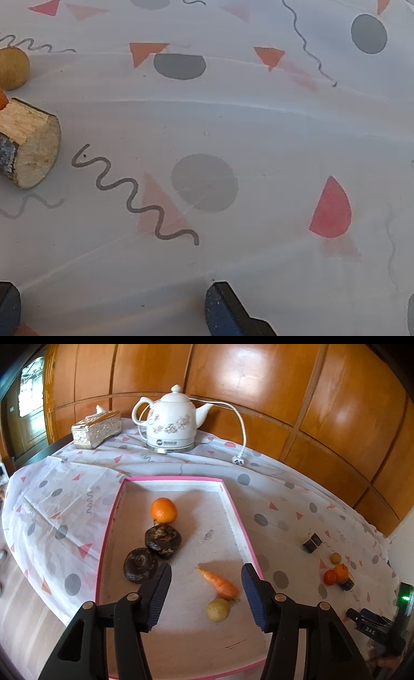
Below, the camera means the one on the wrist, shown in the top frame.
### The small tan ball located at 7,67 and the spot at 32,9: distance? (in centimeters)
roughly 9.3 centimeters

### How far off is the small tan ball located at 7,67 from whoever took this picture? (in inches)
Its depth is about 5.9 inches.

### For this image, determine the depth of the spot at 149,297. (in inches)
About 4.6 inches from the camera.

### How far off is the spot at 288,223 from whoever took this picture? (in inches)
Maybe 5.9 inches.

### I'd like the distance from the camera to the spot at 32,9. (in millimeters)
Approximately 209 millimeters.

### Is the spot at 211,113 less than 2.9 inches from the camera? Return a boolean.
false

